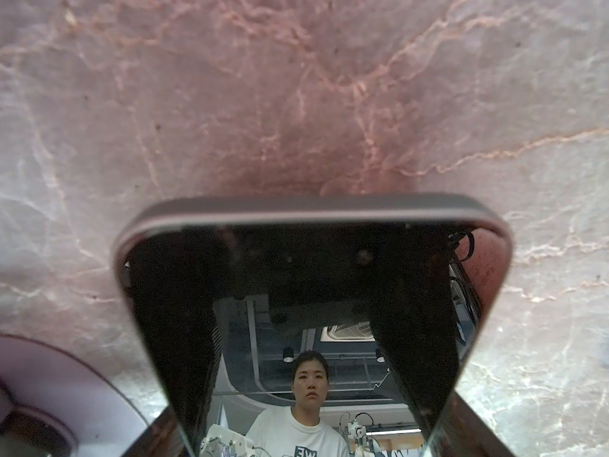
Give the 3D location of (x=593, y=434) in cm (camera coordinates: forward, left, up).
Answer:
(11.8, -12.6, -8.4)

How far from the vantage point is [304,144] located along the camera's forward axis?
0.070m

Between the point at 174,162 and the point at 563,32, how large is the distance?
9.6 cm

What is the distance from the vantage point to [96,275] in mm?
80

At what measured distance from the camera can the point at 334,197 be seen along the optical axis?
7.5 cm

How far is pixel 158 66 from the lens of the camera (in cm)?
6.3

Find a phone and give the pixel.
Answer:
[306,284]

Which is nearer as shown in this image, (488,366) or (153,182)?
(153,182)

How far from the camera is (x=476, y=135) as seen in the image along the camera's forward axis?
0.071m

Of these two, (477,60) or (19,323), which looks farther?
(19,323)

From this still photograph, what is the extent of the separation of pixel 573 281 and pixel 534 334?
2.1cm

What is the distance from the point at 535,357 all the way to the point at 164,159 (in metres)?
0.136

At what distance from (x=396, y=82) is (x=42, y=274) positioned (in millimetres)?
105

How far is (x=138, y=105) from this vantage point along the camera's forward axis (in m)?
0.065

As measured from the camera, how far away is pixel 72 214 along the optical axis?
74 millimetres

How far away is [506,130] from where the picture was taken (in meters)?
0.071

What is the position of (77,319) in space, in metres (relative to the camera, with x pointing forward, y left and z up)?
(0.085, 0.067, -0.025)
